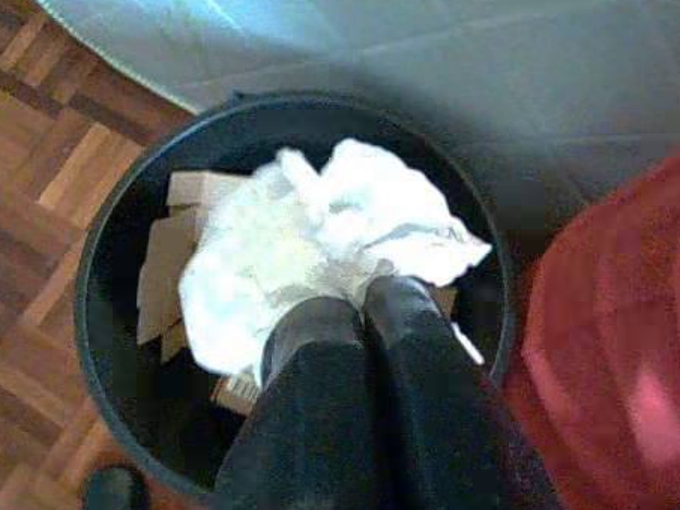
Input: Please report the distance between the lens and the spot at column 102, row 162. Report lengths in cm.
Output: 73.6
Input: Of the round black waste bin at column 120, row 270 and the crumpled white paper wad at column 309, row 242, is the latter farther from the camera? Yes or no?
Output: No.
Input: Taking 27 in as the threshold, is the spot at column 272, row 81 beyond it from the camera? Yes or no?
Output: No.
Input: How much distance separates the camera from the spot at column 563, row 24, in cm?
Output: 29.9
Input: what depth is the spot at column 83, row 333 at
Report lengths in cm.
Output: 38.1
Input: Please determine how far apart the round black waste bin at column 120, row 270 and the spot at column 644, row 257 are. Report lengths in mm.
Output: 331
